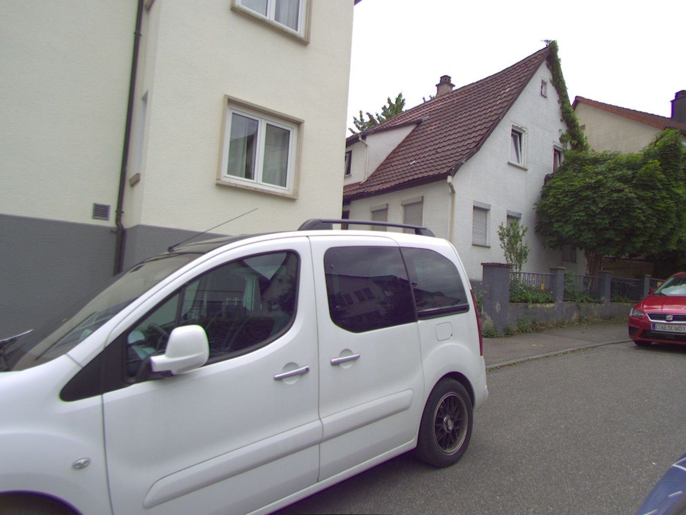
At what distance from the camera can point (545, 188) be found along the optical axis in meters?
13.6

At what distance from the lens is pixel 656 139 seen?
40.0 feet

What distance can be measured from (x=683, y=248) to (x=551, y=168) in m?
5.04

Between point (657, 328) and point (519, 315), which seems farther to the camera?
point (519, 315)

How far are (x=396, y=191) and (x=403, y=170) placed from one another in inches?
27.4

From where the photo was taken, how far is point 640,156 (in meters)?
11.7

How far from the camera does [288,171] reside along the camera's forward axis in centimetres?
758

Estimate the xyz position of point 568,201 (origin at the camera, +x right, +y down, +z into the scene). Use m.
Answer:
(6.28, -1.51, 11.86)

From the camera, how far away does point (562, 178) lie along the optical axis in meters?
12.5

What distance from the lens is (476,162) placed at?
1176 cm

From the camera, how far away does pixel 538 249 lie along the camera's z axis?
13360mm

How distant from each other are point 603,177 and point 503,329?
18.0 feet

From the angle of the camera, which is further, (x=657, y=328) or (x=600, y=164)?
(x=600, y=164)

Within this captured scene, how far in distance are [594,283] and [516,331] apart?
187 inches

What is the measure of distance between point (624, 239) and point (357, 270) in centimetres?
1163

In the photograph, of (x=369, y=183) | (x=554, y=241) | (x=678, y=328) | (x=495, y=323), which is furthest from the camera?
(x=369, y=183)

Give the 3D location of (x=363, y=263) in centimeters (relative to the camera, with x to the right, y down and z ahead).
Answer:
(14, 4, 288)

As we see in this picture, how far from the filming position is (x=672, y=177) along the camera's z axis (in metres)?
11.3

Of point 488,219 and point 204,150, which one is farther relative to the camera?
point 488,219

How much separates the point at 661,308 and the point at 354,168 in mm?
10457

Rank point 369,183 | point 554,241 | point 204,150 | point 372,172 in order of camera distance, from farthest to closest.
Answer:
1. point 372,172
2. point 369,183
3. point 554,241
4. point 204,150

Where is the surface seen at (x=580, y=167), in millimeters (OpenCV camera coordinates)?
(7107, -2609, 12716)

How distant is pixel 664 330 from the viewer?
7.73 meters
